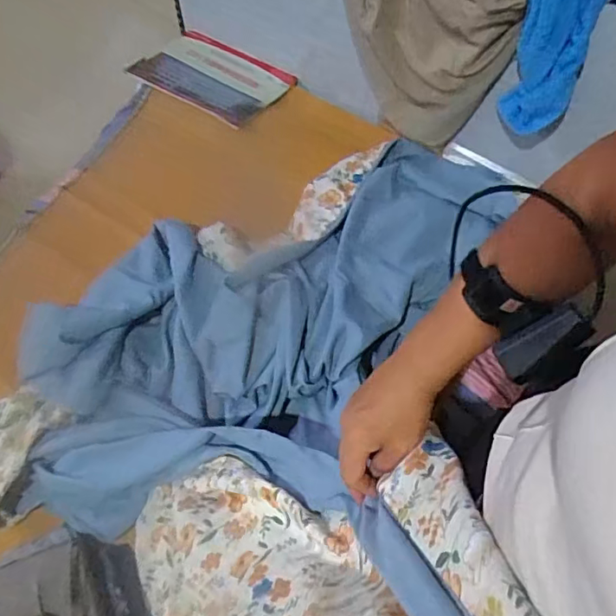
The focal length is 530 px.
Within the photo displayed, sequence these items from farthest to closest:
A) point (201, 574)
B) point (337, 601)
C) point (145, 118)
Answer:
point (145, 118) > point (201, 574) > point (337, 601)

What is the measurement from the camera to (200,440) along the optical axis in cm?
65.8

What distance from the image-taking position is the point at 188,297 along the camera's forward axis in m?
0.830

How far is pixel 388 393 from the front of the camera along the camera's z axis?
18.96 inches

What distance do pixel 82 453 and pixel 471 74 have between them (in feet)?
2.628

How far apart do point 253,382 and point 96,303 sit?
0.273 metres

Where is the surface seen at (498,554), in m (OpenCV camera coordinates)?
(0.106, 0.137, 0.294)

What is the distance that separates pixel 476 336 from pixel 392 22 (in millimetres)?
575

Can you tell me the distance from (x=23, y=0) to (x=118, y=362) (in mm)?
1640

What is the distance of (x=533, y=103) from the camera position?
0.795 metres

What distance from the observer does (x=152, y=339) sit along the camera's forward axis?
81.8cm

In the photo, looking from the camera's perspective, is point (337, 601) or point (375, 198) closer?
point (337, 601)

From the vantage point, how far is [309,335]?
77.4 centimetres

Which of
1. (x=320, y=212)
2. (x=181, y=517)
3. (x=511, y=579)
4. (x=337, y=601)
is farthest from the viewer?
(x=320, y=212)

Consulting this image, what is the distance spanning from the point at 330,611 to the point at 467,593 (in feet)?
0.524

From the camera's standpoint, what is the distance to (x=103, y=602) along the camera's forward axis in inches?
28.00

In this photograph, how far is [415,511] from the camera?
0.403 metres

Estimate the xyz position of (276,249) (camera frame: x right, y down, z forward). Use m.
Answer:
(-0.052, -0.096, 0.875)

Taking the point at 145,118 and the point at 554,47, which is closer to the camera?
the point at 554,47

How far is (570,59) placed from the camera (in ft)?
2.441

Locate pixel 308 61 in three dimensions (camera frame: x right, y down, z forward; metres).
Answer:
(0.001, -0.488, 1.058)

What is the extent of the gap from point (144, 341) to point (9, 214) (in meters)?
1.009
